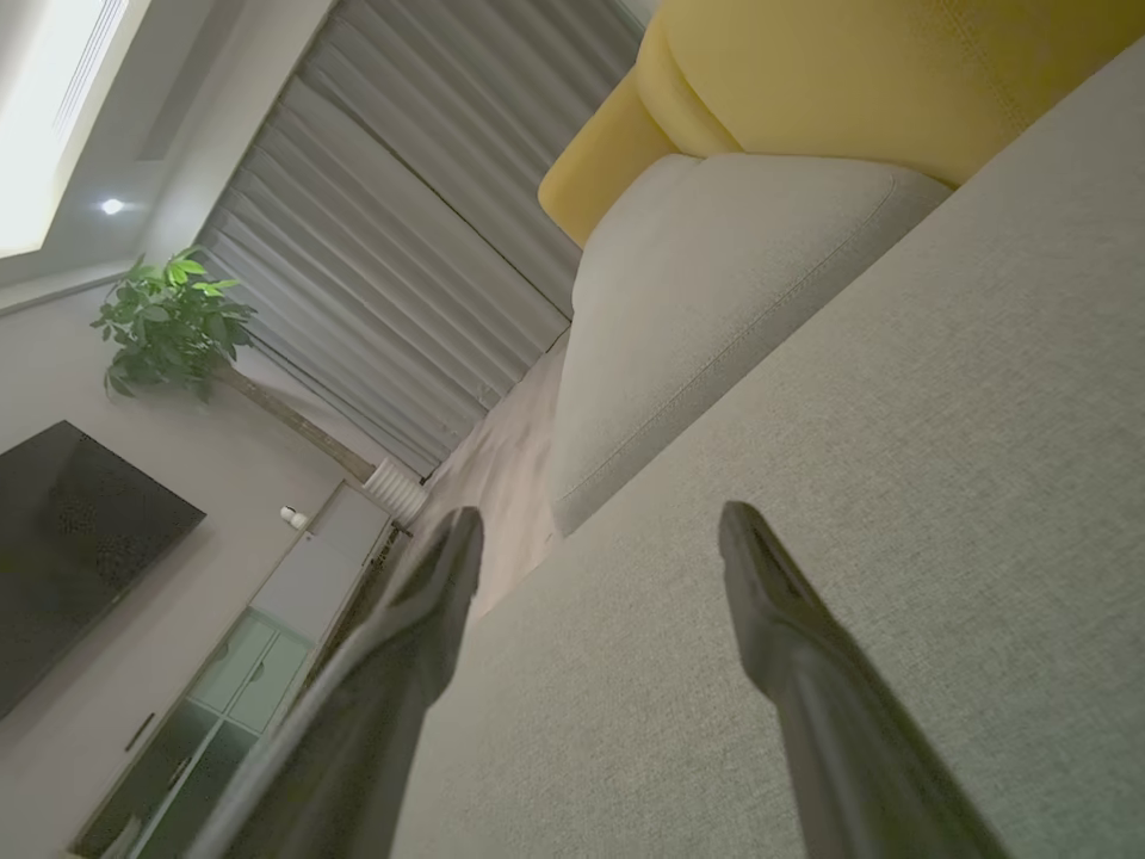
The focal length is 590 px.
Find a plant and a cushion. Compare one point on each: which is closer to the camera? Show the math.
Plant: pixel (177, 326), depth ≈ 307.9 cm
Cushion: pixel (728, 282), depth ≈ 67.0 cm
Depths: 67.0 < 307.9
Closer to the camera: cushion
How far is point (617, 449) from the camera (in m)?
0.683
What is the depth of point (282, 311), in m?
3.878
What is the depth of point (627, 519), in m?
0.423
